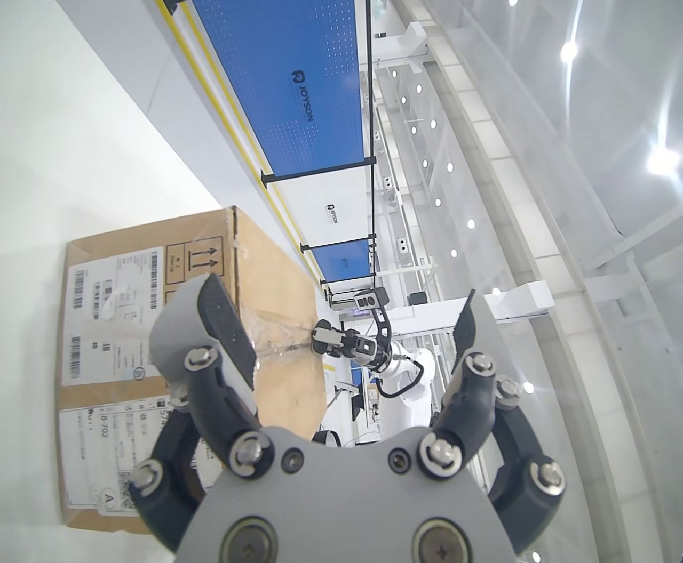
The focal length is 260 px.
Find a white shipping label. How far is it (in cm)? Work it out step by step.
Location: (112, 307)
Endpoints: (110, 381), (115, 255)
Apparent size = √((115 - 110)² + (381 - 255)²) = 126 px
Actual size ≈ 10.1 cm
Depth = focal length · actual size / apparent size = 260 · 10.1 / 126 = 20.8 cm
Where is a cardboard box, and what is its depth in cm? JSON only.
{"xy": [119, 276], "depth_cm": 20.0}
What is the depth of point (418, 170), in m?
8.79
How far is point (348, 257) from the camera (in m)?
4.40
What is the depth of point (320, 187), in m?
2.82
